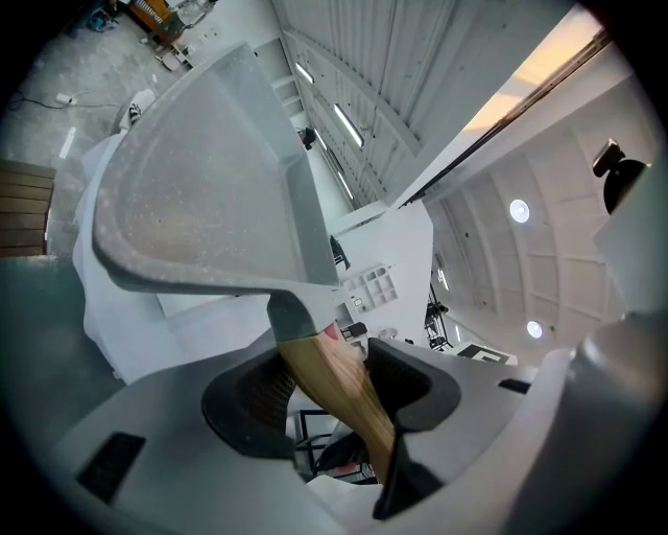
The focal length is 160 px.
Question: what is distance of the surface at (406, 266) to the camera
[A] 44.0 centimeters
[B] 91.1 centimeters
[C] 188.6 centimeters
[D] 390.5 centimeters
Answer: [D] 390.5 centimeters

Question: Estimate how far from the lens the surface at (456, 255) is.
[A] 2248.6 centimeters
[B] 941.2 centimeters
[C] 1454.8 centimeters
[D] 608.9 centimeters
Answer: [D] 608.9 centimeters

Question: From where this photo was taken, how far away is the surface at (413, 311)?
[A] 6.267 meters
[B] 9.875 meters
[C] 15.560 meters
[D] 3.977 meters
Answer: [D] 3.977 meters

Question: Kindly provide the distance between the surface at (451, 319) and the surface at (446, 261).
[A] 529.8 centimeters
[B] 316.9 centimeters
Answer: [B] 316.9 centimeters

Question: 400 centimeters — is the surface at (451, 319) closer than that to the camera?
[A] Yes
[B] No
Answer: [B] No

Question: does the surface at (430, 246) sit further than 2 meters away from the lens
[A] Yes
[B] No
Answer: [A] Yes

